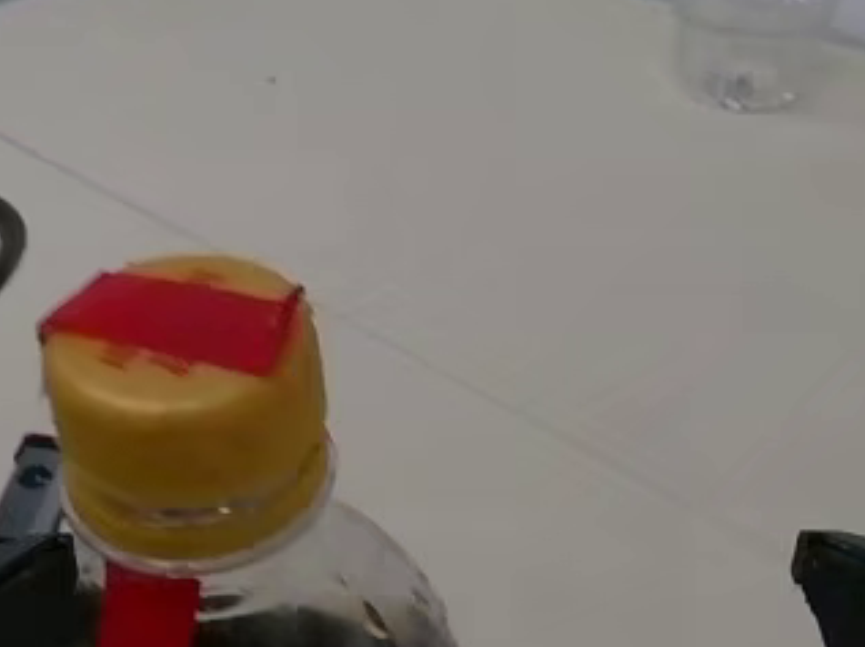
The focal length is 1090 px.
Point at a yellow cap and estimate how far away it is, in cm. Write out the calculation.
Pixel: (192, 462)
Endpoints: (65, 455), (322, 421)
Span in pixels = sqrt((322 - 65)^2 + (455 - 421)^2) = 259 px
True span: about 2.6 cm
Depth = focal length * true span / span in pixels = 1090 * 2.6 / 259 = 10.9 cm
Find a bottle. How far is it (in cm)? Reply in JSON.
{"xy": [173, 389], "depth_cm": 10.2}
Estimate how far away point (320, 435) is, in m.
0.11
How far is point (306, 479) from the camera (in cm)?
11.4
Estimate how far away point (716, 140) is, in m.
0.52
